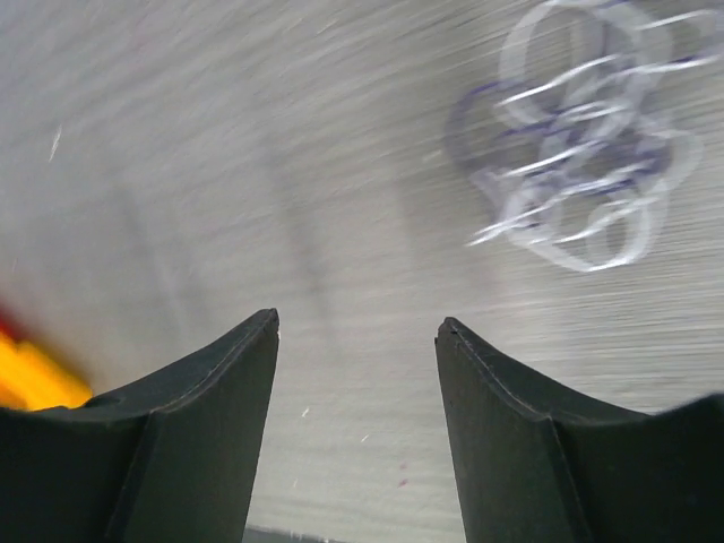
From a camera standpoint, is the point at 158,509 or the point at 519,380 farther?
the point at 519,380

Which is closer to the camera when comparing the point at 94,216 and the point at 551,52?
the point at 551,52

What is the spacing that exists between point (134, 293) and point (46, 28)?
8.12 inches

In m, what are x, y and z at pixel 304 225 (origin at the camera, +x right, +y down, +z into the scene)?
(-0.038, -0.029, 0.284)

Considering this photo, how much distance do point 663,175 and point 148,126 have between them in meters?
0.314

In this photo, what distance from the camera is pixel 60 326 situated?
1.425ft

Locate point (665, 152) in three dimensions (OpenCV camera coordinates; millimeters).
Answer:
(135, -53, 196)

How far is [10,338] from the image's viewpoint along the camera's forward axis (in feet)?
1.578

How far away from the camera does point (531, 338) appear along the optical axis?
248 mm

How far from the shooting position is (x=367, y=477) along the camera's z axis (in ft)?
1.090

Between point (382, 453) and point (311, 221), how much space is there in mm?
173

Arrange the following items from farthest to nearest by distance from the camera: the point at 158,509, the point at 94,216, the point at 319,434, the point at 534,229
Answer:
the point at 94,216 → the point at 319,434 → the point at 534,229 → the point at 158,509

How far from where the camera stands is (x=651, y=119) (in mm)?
194

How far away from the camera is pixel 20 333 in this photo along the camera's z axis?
1.538ft

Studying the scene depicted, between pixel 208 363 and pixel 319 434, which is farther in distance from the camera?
pixel 319 434

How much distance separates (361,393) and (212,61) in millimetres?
237

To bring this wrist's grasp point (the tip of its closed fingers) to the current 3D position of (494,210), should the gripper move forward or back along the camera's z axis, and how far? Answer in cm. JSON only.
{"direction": "forward", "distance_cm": 8.5}

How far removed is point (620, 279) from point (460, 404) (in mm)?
152

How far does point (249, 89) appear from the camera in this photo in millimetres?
269

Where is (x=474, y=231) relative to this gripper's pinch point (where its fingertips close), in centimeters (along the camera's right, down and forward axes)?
(6.3, -4.0, 9.2)

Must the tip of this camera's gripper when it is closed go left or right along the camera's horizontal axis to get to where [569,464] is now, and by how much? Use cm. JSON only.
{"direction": "right", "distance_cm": 2.9}

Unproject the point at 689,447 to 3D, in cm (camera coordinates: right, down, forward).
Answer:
(2.9, 1.6, 4.0)

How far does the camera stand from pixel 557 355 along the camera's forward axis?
0.245m

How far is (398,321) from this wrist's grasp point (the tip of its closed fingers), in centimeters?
13.2

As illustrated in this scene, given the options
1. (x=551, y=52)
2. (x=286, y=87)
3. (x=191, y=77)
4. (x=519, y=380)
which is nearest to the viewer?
(x=519, y=380)

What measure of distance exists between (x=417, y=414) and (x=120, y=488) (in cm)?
25.5

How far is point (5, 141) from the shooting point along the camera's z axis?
0.380m
